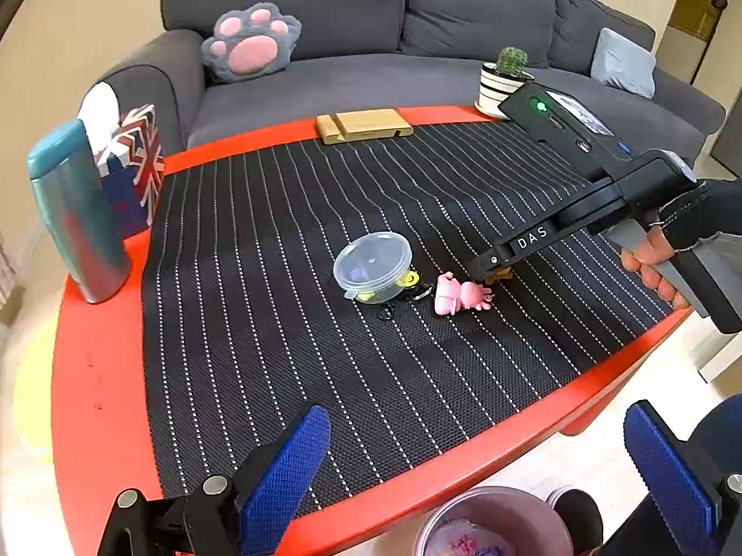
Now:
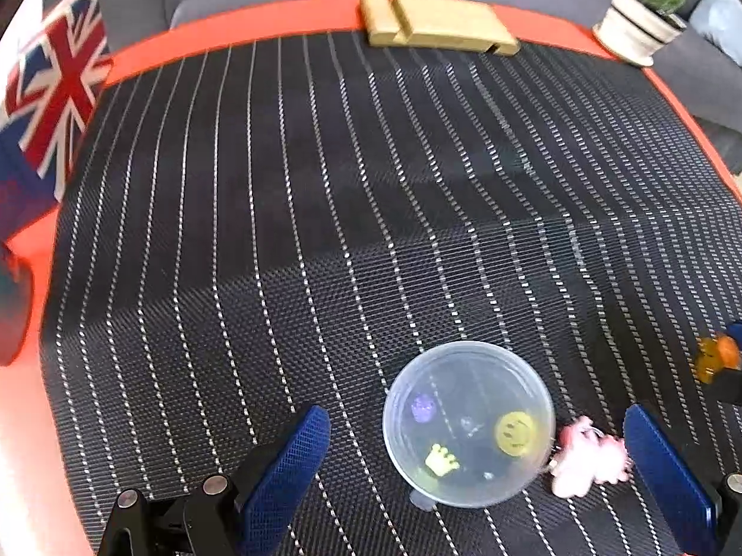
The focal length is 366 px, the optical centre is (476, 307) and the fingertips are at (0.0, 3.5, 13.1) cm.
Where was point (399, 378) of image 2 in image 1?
[340, 254]
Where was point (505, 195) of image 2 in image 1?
[402, 198]
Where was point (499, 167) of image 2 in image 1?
[401, 188]
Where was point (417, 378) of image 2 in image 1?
[348, 250]
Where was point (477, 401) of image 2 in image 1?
[376, 252]
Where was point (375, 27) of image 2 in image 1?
[325, 133]
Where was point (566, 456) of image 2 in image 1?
[438, 290]
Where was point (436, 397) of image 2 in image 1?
[357, 254]
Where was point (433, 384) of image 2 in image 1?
[356, 251]
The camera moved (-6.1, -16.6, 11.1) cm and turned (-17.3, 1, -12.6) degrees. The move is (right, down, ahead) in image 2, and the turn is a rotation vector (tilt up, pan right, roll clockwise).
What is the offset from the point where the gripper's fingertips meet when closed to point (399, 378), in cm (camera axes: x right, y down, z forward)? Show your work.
Match in image 1: (340, 254)
Lens distortion: small
With the camera's turn undone = (340, 254) rotated by (17.3, -1, 12.6) degrees = (347, 98)
Parallax in y = 98 - 378 = -280 px
Pixels from centre = 98 - 307 = -209 px
Depth = (focal length * move down - pixels from centre * move ahead) / parallax = (366 * (-16.6) - (-209) * 11.1) / (-280) = (-6075.6 - (-2319.9)) / (-280) = -3755.7 / (-280) = 13.4 cm
Right of the camera = (x - centre x) * depth / focal length = (399 - 476) * 13.4 / 366 = -2.8 cm
Down from the camera = (y - centre y) * depth / focal length = (378 - 307) * 13.4 / 366 = 2.6 cm
From the fingertips = (right, down, depth) - fingertips = (-2.8, 2.6, 13.4) - (0.0, 3.5, 13.1) = (-2.8, -0.9, 0.3) cm
Is that point where the fingertips would close? maybe
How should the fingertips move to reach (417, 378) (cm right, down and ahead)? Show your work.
Match in image 1: (348, 250)
Lens distortion: small
With the camera's turn undone = (348, 250) rotated by (17.3, -1, 12.6) degrees = (356, 95)
Parallax in y = 95 - 378 = -283 px
Pixels from centre = 95 - 307 = -212 px
Depth = (focal length * move down - pixels from centre * move ahead) / parallax = (366 * (-16.6) - (-212) * 11.1) / (-283) = (-6075.6 - (-2353.2)) / (-283) = -3722.4 / (-283) = 13.2 cm
Right of the camera = (x - centre x) * depth / focal length = (417 - 476) * 13.2 / 366 = -2.1 cm
Down from the camera = (y - centre y) * depth / focal length = (378 - 307) * 13.2 / 366 = 2.6 cm
From the fingertips = (right, down, depth) - fingertips = (-2.1, 2.6, 13.2) - (0.0, 3.5, 13.1) = (-2.1, -0.9, 0.1) cm
Is that point where the fingertips would close? maybe
